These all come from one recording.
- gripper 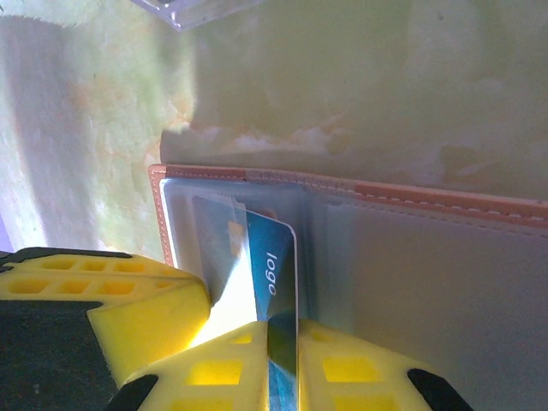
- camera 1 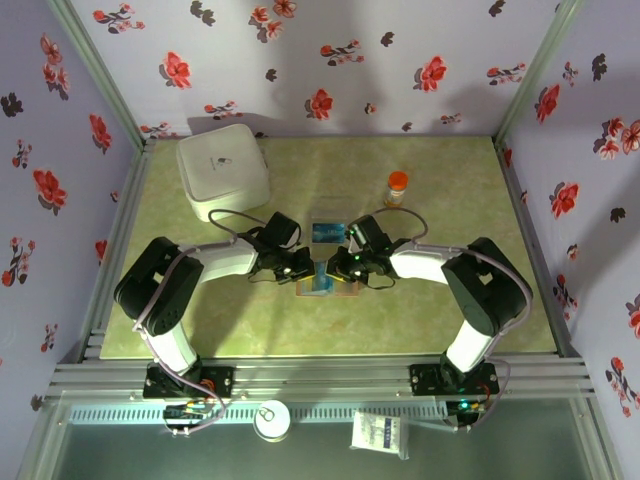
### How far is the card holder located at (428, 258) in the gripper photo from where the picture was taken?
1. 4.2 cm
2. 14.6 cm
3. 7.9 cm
3. 7.9 cm

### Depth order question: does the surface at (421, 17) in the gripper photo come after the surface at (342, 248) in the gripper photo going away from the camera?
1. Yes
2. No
2. No

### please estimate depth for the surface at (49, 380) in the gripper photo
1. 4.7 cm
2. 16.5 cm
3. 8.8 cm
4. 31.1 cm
3. 8.8 cm

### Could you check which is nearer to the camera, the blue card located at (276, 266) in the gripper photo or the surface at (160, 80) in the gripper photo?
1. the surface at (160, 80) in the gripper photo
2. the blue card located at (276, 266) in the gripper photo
2. the blue card located at (276, 266) in the gripper photo

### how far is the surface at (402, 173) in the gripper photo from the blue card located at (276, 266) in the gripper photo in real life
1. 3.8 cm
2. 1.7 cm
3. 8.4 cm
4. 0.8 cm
1. 3.8 cm

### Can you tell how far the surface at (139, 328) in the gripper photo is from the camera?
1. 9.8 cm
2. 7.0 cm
1. 9.8 cm

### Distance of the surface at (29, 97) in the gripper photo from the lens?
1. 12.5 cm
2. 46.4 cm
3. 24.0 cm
3. 24.0 cm

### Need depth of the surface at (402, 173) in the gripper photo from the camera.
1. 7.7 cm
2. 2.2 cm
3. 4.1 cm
1. 7.7 cm

